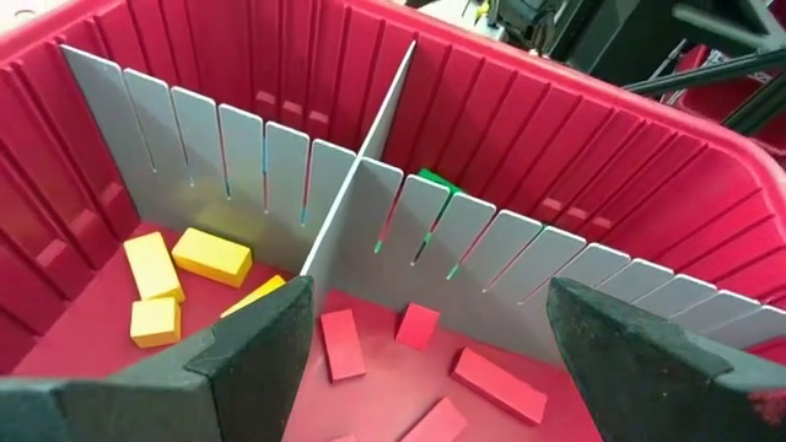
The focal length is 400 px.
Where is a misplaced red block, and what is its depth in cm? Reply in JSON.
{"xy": [421, 318], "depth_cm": 38.2}
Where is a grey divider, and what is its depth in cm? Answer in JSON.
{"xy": [683, 292], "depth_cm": 27.4}
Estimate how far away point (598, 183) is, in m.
0.429
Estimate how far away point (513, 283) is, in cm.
31.6
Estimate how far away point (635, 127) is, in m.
0.370
